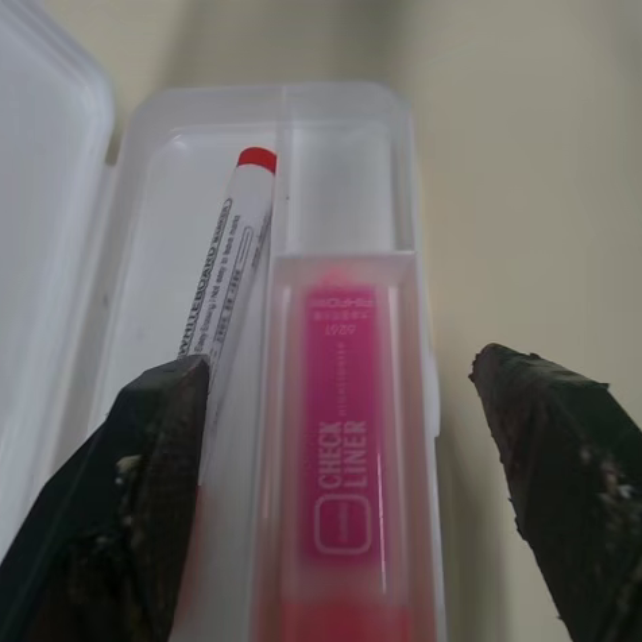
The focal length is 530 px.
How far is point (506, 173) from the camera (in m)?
0.160
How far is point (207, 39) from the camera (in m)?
0.196
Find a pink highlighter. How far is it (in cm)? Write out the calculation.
Location: (340, 545)
Edge pixels: (282, 464), (401, 464)
Apparent size = 401 - 282 = 119 px
Real size ≈ 2.7 cm
Depth = focal length × real size / apparent size = 530 × 2.7 / 119 = 12.0 cm
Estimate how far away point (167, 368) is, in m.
0.101
